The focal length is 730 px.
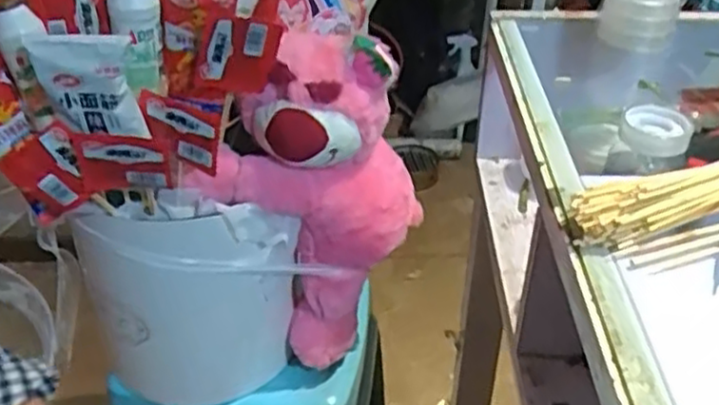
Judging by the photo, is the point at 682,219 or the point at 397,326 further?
the point at 397,326

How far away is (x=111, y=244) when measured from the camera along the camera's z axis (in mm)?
639

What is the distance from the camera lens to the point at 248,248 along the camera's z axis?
0.654 m

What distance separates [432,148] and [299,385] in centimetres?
124.4

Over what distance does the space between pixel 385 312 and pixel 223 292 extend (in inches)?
36.33

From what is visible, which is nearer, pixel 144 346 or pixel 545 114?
pixel 545 114

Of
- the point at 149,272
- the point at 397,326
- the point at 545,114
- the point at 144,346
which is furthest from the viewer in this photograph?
the point at 397,326

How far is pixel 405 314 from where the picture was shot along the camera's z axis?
1543 millimetres

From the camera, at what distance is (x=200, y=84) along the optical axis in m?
0.608

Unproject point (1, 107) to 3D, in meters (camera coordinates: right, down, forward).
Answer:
(-0.293, -0.078, 0.596)

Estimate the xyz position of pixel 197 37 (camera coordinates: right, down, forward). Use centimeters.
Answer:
(-13.1, -13.3, 58.6)

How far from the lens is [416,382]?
1296 millimetres

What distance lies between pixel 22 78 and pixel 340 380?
0.441 meters

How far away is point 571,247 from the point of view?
1.472ft

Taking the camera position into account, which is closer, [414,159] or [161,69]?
[161,69]

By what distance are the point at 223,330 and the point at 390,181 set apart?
0.223 m

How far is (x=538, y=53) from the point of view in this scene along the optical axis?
0.744m

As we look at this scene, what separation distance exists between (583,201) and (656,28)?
316 mm

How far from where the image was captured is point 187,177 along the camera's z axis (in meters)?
0.620

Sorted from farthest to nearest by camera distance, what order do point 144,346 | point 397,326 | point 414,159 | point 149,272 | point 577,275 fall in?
1. point 414,159
2. point 397,326
3. point 144,346
4. point 149,272
5. point 577,275

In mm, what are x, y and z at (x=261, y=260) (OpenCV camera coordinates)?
(-91, 54, 670)

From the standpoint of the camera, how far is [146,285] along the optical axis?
65.4 cm

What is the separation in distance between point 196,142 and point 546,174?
276mm
